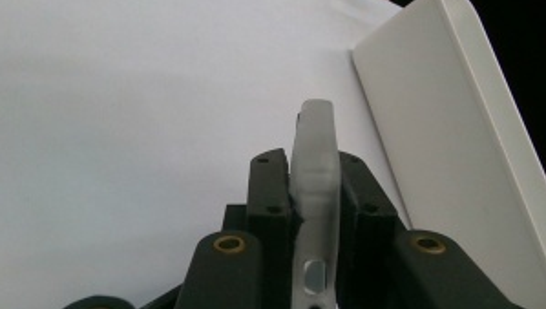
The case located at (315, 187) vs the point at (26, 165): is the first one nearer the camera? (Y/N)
Y
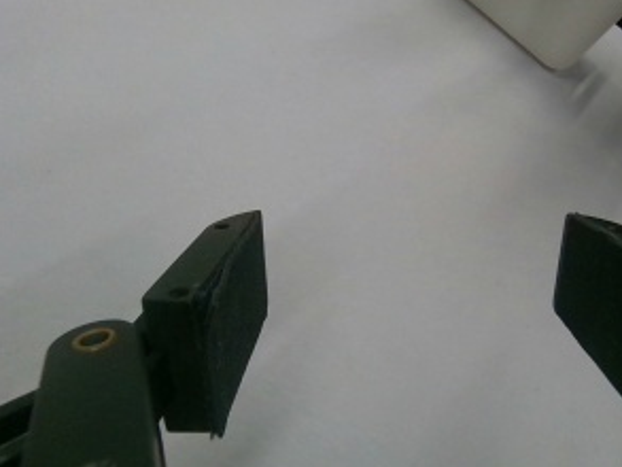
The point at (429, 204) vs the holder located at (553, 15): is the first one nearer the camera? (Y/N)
Y
